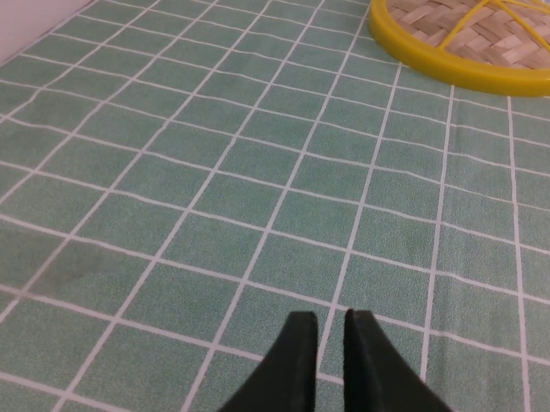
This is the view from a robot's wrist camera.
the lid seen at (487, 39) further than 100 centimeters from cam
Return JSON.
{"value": false}
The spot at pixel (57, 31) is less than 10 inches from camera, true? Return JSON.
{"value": false}
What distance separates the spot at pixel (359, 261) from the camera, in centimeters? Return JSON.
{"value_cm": 27.7}
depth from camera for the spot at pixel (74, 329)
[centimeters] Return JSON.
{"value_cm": 23.7}
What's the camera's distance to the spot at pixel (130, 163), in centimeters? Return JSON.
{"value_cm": 32.1}
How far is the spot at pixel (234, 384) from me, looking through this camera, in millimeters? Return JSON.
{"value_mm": 221}
